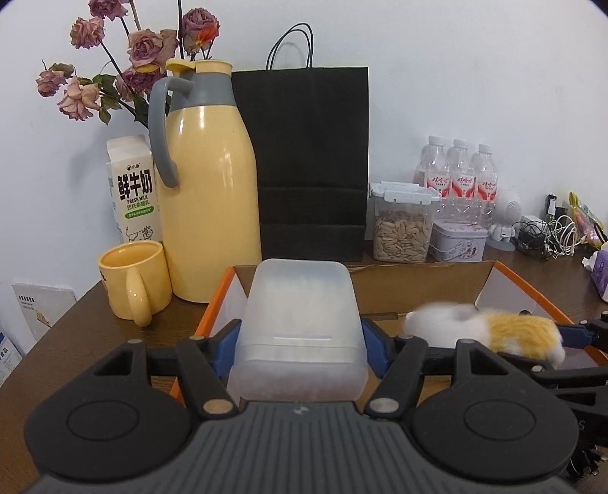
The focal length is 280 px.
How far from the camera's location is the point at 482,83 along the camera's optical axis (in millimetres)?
452

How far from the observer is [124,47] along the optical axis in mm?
419

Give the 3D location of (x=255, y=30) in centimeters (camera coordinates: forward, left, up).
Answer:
(42.9, 9.4, 44.4)

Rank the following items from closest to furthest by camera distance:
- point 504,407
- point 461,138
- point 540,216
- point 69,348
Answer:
point 504,407
point 69,348
point 461,138
point 540,216

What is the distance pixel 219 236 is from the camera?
0.333 m

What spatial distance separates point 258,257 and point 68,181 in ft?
1.959

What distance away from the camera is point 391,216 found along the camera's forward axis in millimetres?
446

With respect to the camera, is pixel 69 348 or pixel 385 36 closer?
pixel 69 348

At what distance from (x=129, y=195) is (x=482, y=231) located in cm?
61.5

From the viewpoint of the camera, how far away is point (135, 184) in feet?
1.258

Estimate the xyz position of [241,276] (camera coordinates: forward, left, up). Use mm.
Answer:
(301, 65, -24)

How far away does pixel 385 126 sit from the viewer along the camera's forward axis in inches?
20.00

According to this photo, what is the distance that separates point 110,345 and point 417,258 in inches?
18.88

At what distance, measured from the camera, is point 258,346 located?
112mm

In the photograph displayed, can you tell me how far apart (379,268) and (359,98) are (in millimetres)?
268

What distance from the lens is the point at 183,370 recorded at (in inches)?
2.92

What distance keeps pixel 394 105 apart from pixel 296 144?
0.238 m

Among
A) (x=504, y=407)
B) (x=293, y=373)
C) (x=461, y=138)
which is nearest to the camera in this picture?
(x=504, y=407)

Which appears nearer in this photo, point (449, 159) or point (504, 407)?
point (504, 407)

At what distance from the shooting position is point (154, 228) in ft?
1.403

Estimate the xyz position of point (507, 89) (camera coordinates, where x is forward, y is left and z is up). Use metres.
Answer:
(0.449, -0.483, 0.389)

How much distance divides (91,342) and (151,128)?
0.258 metres

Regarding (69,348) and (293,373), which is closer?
(293,373)
